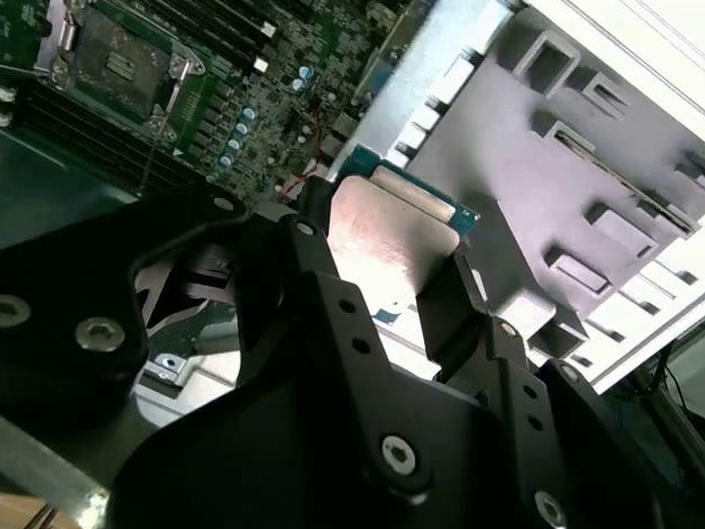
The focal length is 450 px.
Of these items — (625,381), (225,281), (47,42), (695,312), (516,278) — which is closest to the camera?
(225,281)

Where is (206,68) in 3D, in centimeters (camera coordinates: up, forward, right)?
(13.5, 30.8, -10.1)

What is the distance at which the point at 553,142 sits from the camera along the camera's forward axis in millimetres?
311

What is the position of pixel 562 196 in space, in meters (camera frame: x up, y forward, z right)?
(0.054, 0.354, 0.165)

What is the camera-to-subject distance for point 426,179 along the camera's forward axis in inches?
13.92

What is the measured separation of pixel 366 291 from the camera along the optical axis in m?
0.15

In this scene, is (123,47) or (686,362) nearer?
(123,47)

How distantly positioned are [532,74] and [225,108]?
0.21 meters

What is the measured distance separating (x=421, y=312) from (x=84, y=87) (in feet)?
1.00

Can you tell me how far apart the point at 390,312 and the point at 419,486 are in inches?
4.02

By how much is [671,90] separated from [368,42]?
0.707 ft

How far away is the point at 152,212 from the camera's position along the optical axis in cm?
9.6

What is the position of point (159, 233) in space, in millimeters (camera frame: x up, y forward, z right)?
(6, 91, -39)

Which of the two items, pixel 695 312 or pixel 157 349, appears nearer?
pixel 157 349

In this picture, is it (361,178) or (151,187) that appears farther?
(151,187)

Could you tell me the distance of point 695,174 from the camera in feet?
1.04

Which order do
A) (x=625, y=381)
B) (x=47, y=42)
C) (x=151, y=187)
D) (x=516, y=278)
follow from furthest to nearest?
(x=625, y=381), (x=151, y=187), (x=47, y=42), (x=516, y=278)

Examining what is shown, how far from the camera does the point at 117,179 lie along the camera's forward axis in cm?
35.3

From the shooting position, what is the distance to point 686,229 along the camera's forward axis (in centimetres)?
33.8

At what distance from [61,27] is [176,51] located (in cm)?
7.5

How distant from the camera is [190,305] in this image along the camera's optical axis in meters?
0.11

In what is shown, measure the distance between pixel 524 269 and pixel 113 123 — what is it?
30.5 cm

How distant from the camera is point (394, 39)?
0.19 metres
